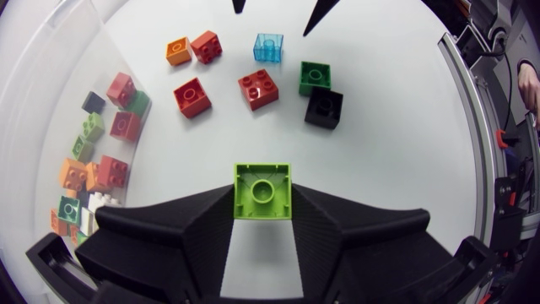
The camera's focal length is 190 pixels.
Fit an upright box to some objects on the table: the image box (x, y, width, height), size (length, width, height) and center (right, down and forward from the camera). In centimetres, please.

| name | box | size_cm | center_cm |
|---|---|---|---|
| transparent blue toy block | [253, 34, 31, 28] | [3.2, 3.1, 2.2] | [0.0, -12.3, 20.6] |

